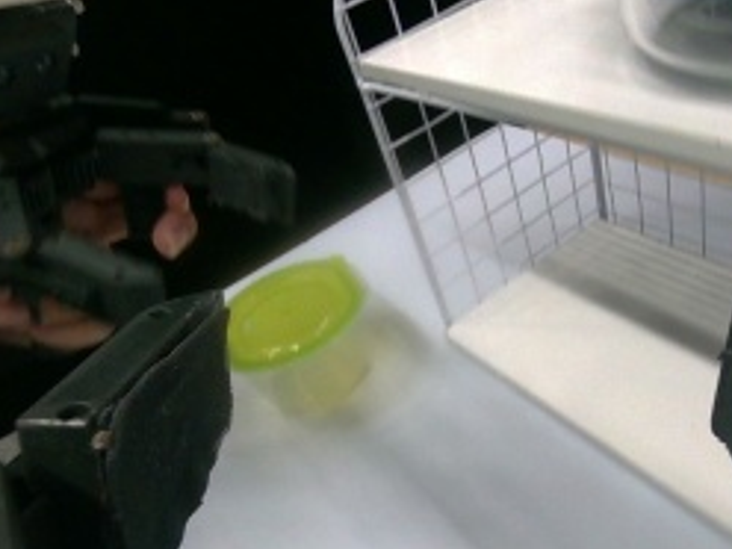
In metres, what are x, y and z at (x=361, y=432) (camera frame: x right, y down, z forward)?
(-0.002, 0.099, 0.401)

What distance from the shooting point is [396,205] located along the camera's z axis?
61.6cm

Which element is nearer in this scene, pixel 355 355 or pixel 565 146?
pixel 355 355

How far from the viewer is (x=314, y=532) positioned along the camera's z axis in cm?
35.3

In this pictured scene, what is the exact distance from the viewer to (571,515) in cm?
30.8

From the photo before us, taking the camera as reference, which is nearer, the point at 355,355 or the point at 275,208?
the point at 275,208

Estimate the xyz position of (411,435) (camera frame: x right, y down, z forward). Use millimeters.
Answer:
(28, 97, 384)

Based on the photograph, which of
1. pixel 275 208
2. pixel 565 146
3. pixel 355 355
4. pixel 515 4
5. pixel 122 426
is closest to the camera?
pixel 122 426

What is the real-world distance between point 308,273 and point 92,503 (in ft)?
1.29

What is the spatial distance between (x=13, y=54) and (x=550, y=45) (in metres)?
0.20

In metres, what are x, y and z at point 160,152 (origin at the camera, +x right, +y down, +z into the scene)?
(-0.083, -0.050, 0.269)

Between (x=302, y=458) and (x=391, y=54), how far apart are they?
24.3cm

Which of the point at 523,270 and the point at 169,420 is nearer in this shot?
the point at 169,420

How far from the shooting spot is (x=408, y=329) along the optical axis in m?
0.47

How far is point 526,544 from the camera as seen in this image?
0.996ft

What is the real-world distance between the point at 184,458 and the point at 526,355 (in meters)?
0.33

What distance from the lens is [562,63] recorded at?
240mm

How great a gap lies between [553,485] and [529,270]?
0.17 meters

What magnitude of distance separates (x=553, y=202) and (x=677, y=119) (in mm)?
350

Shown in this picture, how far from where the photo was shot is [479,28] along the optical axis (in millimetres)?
309

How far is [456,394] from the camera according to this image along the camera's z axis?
15.73 inches

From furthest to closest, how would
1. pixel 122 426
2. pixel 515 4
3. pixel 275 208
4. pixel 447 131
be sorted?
pixel 447 131 → pixel 515 4 → pixel 275 208 → pixel 122 426

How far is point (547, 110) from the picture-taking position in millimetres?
223
